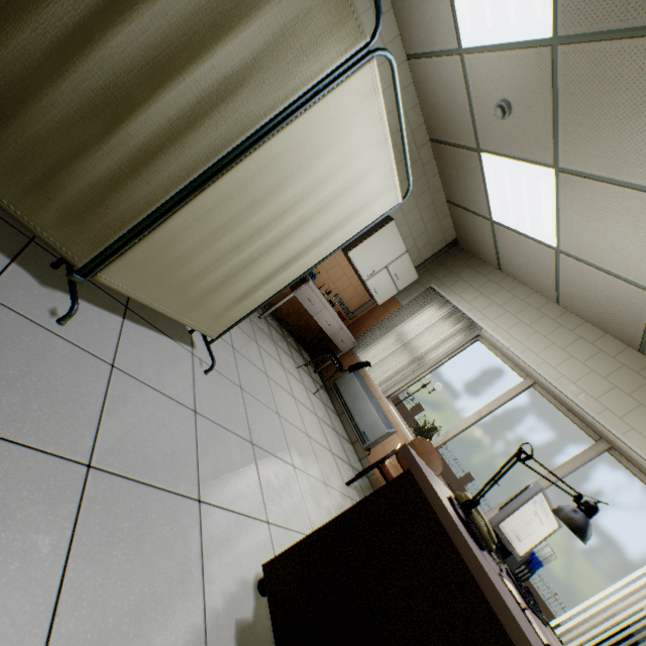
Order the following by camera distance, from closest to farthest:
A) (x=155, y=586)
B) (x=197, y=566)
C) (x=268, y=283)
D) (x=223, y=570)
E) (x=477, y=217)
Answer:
(x=155, y=586)
(x=197, y=566)
(x=223, y=570)
(x=268, y=283)
(x=477, y=217)

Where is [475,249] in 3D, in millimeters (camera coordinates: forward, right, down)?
(5238, 2480, -1187)

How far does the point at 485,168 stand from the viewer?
3.78 metres

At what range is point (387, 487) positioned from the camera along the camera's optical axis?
134 cm

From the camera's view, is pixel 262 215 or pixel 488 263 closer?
pixel 262 215

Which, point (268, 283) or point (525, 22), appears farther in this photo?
point (525, 22)

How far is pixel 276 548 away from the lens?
164cm

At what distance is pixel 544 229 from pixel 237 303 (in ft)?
11.4

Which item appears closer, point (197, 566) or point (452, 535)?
point (452, 535)

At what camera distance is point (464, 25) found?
2.83 metres

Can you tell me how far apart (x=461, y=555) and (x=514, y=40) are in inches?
137

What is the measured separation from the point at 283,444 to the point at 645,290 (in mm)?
3482

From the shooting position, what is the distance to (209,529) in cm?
134

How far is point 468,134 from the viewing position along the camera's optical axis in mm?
3666

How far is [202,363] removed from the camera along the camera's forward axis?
7.14 ft

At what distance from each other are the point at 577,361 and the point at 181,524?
14.1 ft

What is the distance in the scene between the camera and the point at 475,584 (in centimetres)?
103

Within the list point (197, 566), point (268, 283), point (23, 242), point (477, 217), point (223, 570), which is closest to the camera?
point (197, 566)

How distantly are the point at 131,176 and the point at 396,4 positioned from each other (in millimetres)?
3787

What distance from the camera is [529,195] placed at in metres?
3.43

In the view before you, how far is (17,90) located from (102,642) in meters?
1.68

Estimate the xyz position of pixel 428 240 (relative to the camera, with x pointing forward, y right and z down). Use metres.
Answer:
(5.44, 1.78, -1.39)

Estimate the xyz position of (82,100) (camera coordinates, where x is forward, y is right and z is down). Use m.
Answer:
(1.14, -0.85, -0.79)
